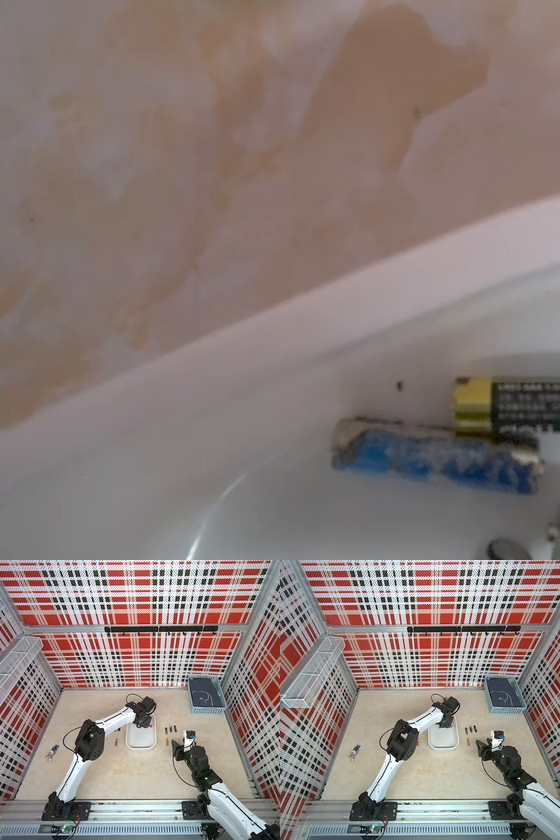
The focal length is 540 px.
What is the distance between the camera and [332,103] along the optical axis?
0.13 m

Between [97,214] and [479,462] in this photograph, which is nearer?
[479,462]

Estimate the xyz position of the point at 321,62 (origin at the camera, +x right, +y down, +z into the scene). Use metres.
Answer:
(0.010, -0.045, 0.127)

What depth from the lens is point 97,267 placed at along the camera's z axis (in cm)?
15.2

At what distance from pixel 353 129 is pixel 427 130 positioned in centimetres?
1.7

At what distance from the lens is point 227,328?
0.14 m

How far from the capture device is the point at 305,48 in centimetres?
12.8

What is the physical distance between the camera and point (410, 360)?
0.11 meters

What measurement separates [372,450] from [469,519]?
27mm

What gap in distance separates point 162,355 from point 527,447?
0.09 m

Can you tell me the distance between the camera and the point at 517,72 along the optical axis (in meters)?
0.11

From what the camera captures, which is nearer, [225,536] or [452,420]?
[452,420]

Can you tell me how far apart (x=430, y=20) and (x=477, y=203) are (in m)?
0.04

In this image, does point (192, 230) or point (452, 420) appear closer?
point (452, 420)

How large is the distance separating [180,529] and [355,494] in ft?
0.14

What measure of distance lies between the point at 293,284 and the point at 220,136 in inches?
1.42

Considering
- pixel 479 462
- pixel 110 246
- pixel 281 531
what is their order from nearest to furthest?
pixel 479 462 → pixel 281 531 → pixel 110 246

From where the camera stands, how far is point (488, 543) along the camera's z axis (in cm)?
10.6

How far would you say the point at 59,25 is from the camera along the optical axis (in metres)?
0.16

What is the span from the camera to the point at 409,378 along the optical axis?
0.11 metres

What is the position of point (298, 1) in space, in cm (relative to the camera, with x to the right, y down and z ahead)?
(0.6, -5.8, 12.9)

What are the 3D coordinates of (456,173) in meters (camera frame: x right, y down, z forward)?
(0.037, -0.022, 0.113)

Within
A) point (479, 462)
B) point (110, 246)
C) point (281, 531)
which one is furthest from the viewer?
point (110, 246)
